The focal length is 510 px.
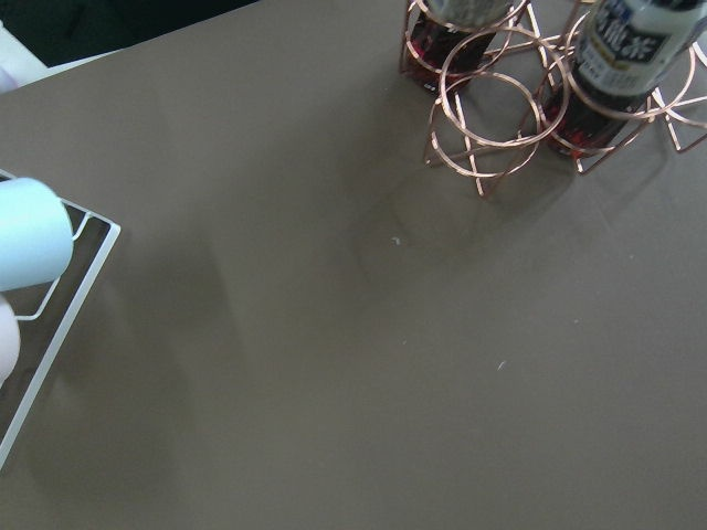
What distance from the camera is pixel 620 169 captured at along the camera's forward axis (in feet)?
1.48

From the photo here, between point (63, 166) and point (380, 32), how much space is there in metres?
0.32

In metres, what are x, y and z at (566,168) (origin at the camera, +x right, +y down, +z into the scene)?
(0.187, -0.088, 0.452)

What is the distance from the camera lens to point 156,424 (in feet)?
1.40

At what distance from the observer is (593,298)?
1.421 ft

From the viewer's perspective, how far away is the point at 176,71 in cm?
47.9

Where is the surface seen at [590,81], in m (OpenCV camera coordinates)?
(0.171, -0.135, 0.371)

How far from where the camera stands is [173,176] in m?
0.46

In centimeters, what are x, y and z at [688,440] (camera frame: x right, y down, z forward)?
(27.0, 13.9, 41.2)

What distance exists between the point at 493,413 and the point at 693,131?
0.31 m

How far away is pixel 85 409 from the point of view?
43.2cm

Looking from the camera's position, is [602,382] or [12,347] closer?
[12,347]

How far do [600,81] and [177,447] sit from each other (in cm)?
43.1

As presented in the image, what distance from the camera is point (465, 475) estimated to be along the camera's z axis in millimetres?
413

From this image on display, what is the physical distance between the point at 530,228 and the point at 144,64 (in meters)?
0.39

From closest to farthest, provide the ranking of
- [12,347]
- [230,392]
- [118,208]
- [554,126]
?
[12,347] → [554,126] → [230,392] → [118,208]

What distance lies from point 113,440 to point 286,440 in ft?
0.48

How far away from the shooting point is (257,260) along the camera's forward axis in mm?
448

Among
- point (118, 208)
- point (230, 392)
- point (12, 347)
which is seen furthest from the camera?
point (118, 208)

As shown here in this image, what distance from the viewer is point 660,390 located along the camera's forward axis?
1.376 feet

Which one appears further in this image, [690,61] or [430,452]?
[690,61]

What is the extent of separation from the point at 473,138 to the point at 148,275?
0.978 ft

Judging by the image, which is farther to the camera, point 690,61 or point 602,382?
point 690,61
